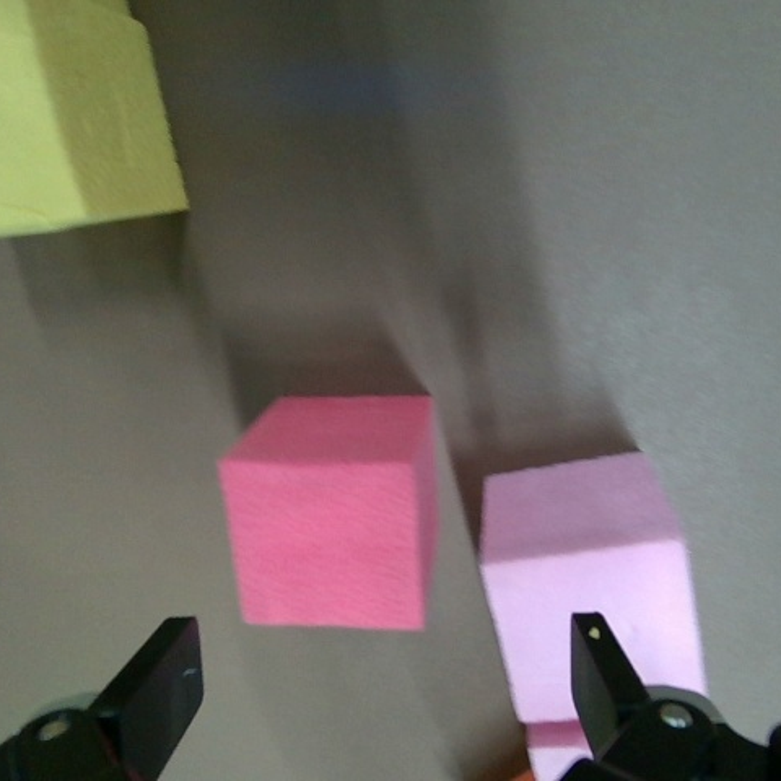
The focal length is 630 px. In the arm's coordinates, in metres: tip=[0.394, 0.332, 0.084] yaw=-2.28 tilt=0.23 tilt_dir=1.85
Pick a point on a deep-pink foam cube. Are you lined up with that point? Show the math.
Deep-pink foam cube: pixel (329, 480)
Spot straight below the gripper: (401, 571)
Offset right in the picture ≈ -0.021 m
Offset up in the picture ≈ 0.026 m
Picture right, in the arm's axes = (cos(yaw), sin(yaw)) = (cos(-2.28), sin(-2.28)) = (-0.651, -0.759)
Picture up, in the arm's axes = (-sin(yaw), cos(yaw)) = (0.759, -0.651)
Move = offset right × picture right + offset up × picture up = -0.021 × (-0.651, -0.759) + 0.026 × (0.759, -0.651) = (0.033, -0.001) m
Goal = tip + move = (0.394, 0.332) + (0.033, -0.001) = (0.427, 0.331) m
Distance to move = √(0.033² + (-0.001)²) = 0.033 m
Lined up (within 0.02 m)? 0.033 ≥ 0.02, so no
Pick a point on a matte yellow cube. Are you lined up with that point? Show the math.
Matte yellow cube: pixel (36, 122)
Spot straight below the gripper: (401, 571)
Offset right in the picture ≈ -0.095 m
Offset up in the picture ≈ 0.126 m
Picture right, in the arm's axes = (cos(yaw), sin(yaw)) = (cos(-2.28), sin(-2.28)) = (-0.651, -0.759)
Picture up, in the arm's axes = (-sin(yaw), cos(yaw)) = (0.759, -0.651)
Move = offset right × picture right + offset up × picture up = -0.095 × (-0.651, -0.759) + 0.126 × (0.759, -0.651) = (0.157, -0.010) m
Goal = tip + move = (0.394, 0.332) + (0.157, -0.010) = (0.551, 0.322) m
Distance to move = √(0.157² + (-0.010)²) = 0.157 m
Lined up (within 0.02 m)? 0.157 ≥ 0.02, so no
